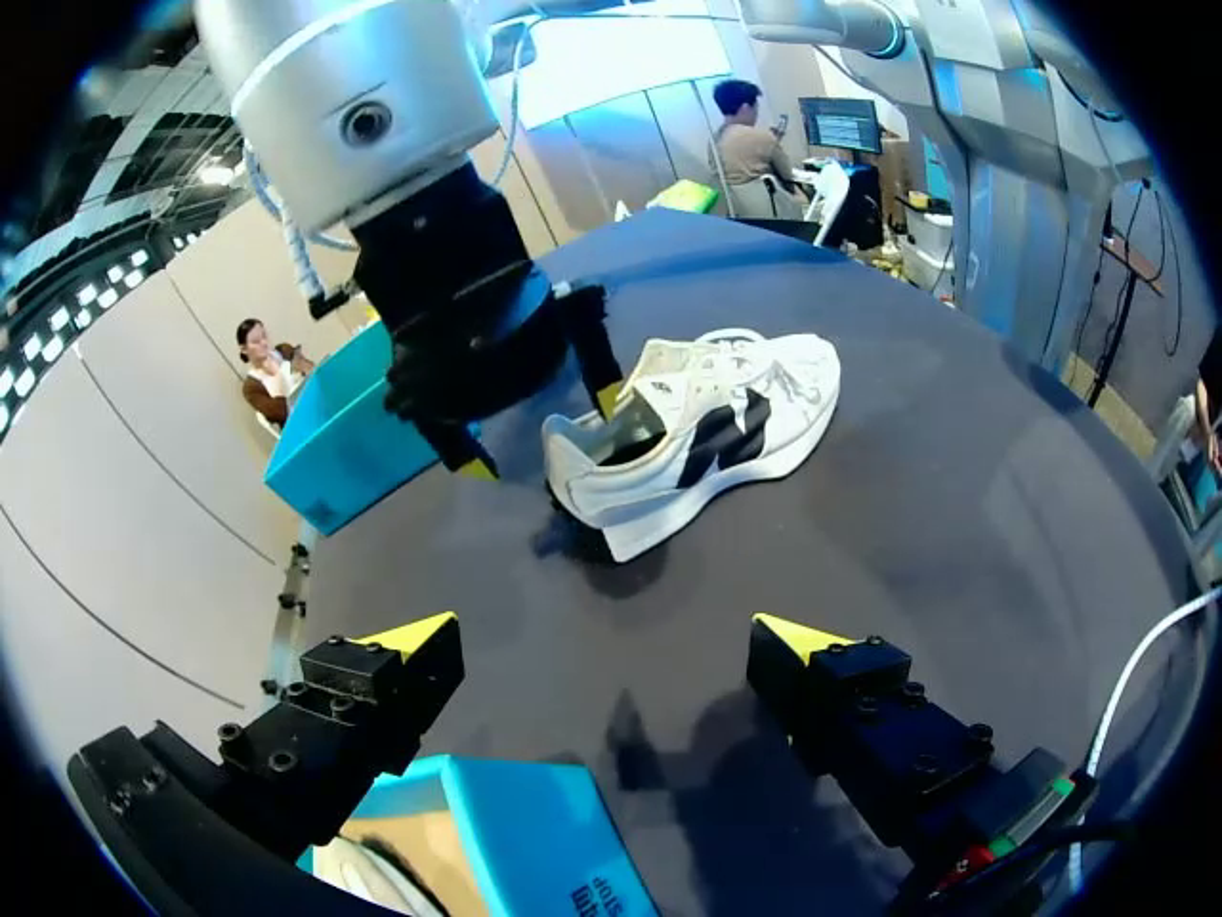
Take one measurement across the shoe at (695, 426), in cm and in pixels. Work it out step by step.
Real span ≈ 13.0 cm
Edges: (651, 343), (729, 488)
Span in pixels = √((729 - 651)² + (488 - 343)²) = 165 px
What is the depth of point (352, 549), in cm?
46.2
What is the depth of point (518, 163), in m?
1.767
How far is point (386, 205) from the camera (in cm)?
11.0
